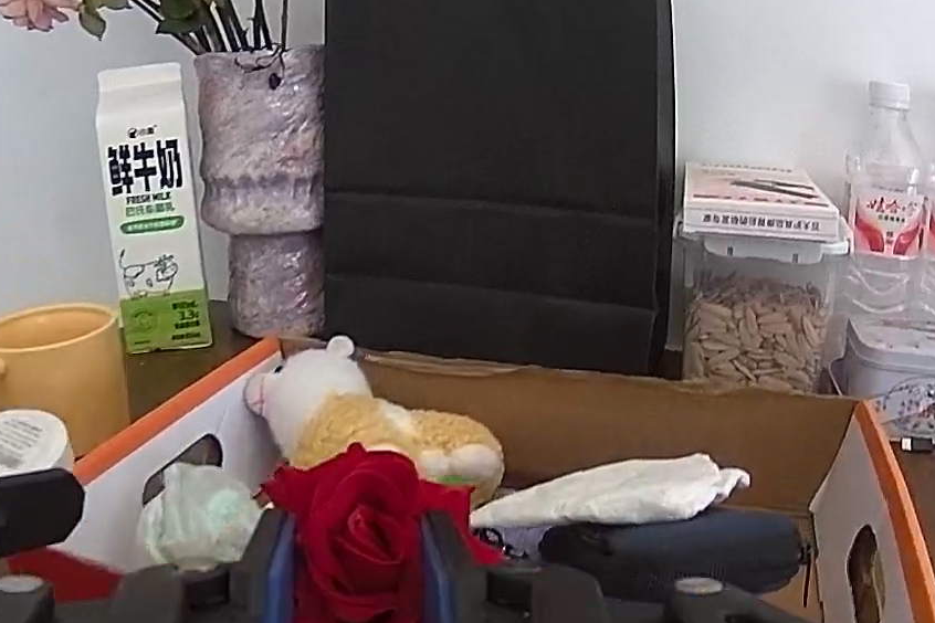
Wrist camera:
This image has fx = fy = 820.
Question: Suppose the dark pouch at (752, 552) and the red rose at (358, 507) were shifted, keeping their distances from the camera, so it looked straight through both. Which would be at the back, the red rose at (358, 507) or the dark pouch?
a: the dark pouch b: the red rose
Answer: a

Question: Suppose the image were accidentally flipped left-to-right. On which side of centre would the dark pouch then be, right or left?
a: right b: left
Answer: b

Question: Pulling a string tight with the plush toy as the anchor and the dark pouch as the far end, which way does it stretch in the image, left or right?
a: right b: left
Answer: a

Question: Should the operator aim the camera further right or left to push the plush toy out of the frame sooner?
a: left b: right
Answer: b

